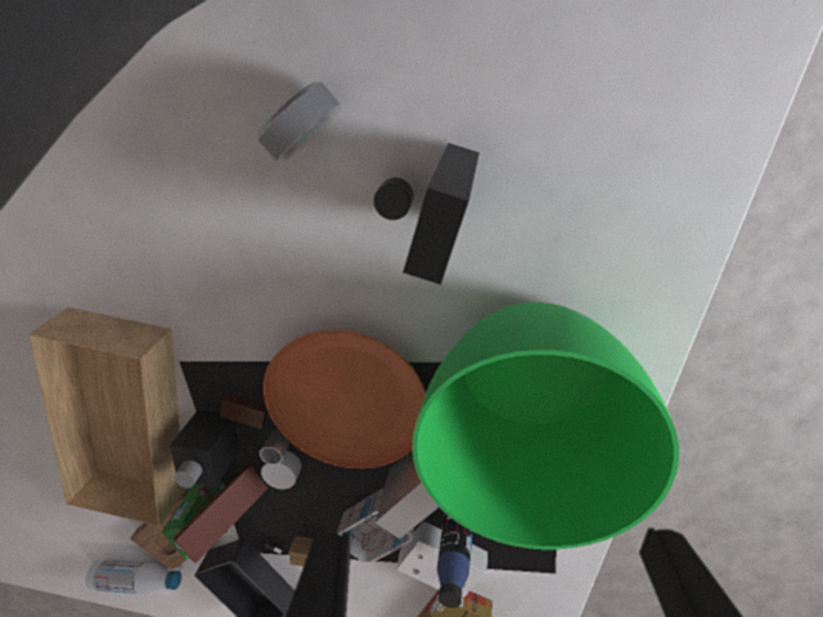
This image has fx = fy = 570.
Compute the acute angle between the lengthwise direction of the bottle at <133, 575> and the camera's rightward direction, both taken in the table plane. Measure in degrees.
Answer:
7
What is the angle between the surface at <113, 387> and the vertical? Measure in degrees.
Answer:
90
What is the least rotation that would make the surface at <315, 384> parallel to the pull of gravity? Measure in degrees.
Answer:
90
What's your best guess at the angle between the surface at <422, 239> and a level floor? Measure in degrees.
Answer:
0
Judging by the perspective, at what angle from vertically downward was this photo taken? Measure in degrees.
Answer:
29
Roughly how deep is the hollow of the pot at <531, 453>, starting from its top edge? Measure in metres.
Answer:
0.16
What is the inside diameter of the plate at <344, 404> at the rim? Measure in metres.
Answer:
0.22
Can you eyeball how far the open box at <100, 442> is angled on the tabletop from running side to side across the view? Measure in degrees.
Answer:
82
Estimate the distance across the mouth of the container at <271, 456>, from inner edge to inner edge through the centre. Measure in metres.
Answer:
0.03
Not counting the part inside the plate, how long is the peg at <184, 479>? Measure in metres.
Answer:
0.02
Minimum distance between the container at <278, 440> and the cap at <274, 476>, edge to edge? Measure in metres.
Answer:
0.01
